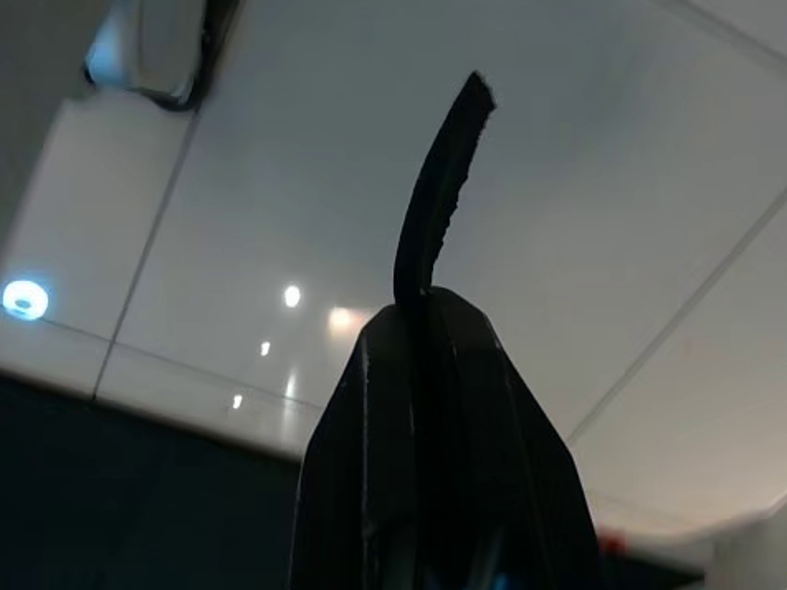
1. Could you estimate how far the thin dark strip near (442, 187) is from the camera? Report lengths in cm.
Around 9.8 centimeters.
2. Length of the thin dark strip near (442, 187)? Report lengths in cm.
3.8 centimeters.
